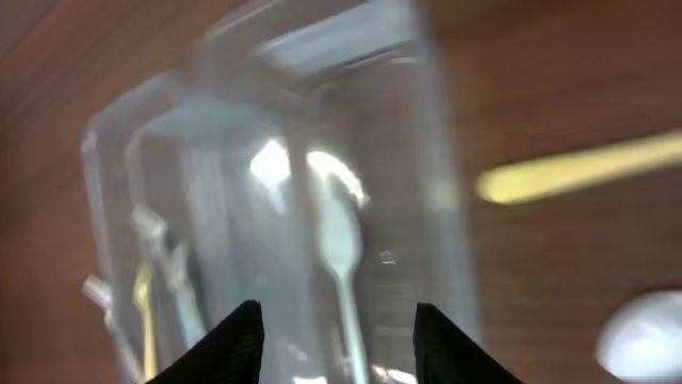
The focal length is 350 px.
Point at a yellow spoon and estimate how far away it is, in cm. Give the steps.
Location: (524, 181)
Endpoints: (577, 151), (585, 187)
Size in pixels = sqrt((585 - 577)^2 + (187 - 151)^2) = 37 px
Physical size: about 2.1 cm
Distance = focal length * physical size / size in pixels = 350 * 2.1 / 37 = 19.9 cm
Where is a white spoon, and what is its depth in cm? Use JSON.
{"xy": [339, 230], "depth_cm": 27.7}
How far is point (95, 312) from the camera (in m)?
0.47
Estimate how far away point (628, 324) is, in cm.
19.4
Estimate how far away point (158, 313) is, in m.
0.40
